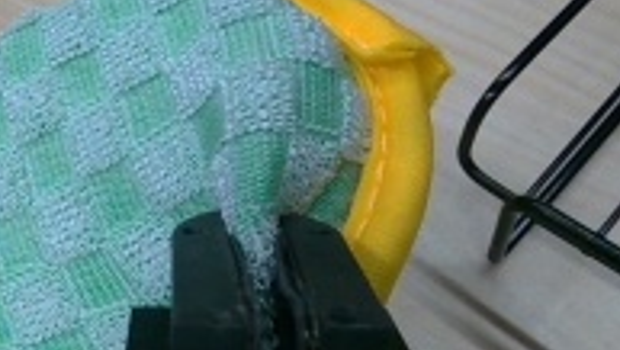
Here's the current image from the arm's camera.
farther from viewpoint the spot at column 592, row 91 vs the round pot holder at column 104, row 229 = spot at column 592, row 91
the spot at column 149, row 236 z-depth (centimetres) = 11.3
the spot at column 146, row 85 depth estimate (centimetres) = 12.7
